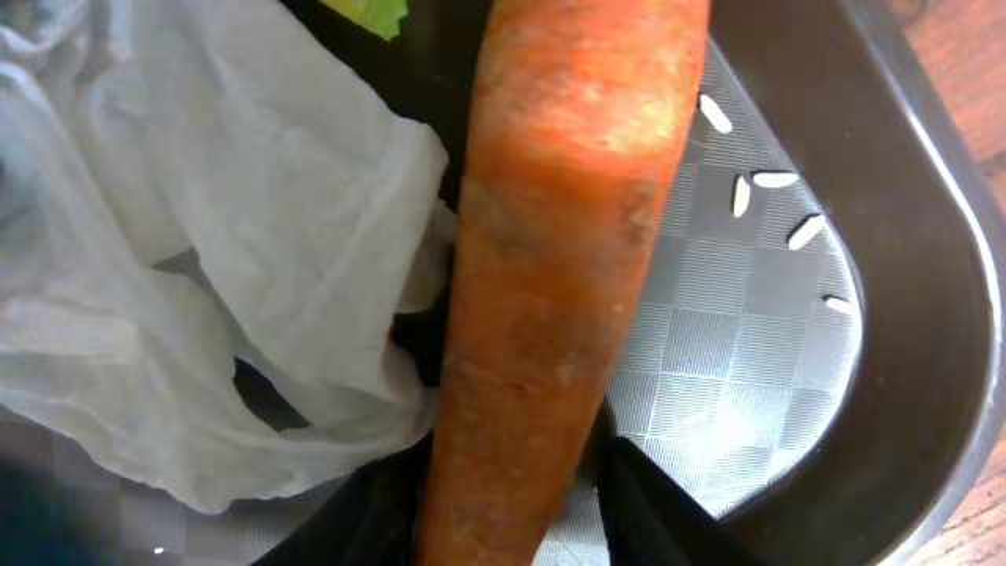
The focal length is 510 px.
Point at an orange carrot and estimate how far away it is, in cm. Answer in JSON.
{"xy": [588, 62], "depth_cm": 5.7}
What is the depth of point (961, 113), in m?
0.09
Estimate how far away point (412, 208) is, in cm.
6.8
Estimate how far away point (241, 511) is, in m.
0.10
